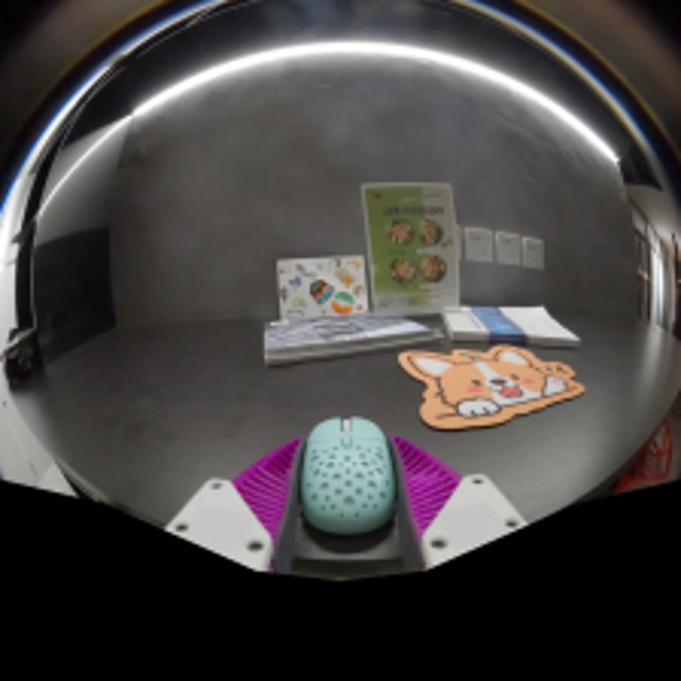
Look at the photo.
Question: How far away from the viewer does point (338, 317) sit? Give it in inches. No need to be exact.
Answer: 24

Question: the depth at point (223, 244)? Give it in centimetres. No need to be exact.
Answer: 64

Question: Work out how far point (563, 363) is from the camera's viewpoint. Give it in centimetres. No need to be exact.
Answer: 32

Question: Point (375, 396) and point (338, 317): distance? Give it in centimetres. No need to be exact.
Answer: 34

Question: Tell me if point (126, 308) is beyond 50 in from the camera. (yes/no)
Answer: no

